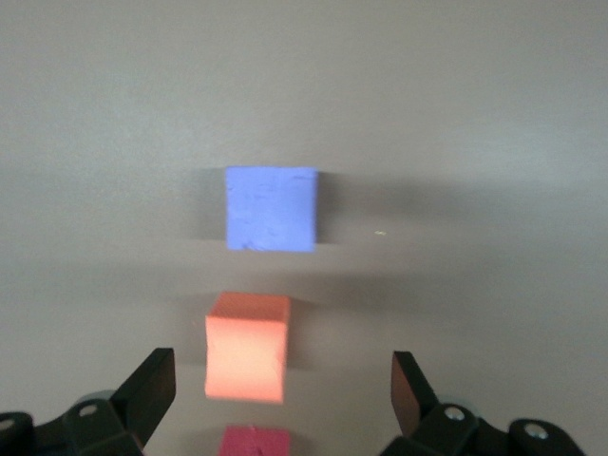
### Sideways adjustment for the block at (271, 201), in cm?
About 1.4 cm left, I think.

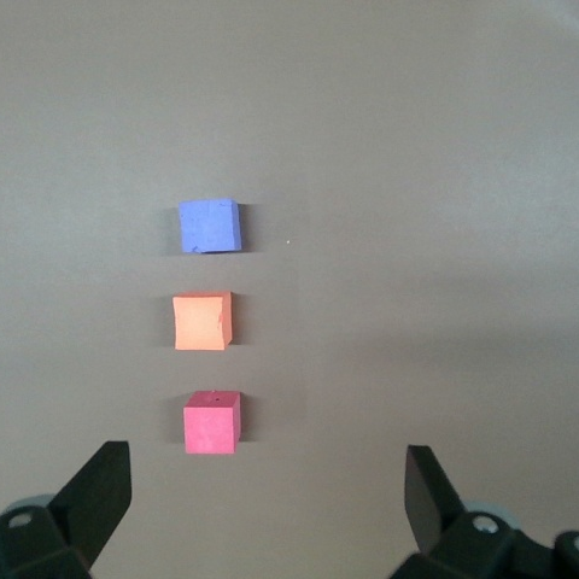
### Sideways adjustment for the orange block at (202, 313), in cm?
About 10.3 cm left, I think.

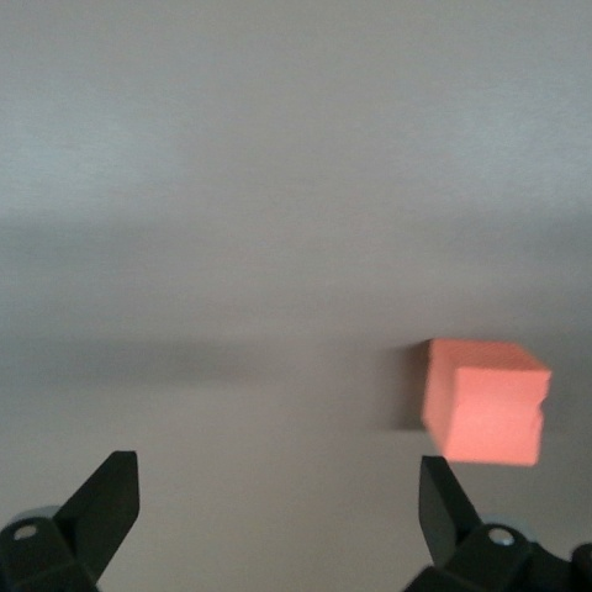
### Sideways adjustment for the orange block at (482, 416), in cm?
About 11.6 cm right, I think.

